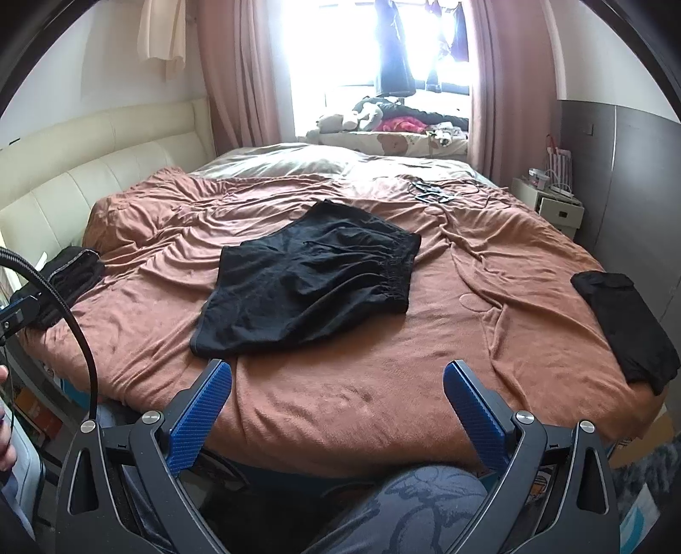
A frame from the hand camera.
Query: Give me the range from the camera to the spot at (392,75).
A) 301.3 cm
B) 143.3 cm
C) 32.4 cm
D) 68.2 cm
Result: B
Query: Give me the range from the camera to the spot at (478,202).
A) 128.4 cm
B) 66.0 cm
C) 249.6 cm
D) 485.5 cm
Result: B
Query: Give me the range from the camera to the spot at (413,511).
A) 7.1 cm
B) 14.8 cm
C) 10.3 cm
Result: B
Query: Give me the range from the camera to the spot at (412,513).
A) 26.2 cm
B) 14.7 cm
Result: B
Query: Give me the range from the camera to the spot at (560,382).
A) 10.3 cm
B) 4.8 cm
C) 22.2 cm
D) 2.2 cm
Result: C
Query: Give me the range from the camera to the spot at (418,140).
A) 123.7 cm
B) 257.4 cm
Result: A
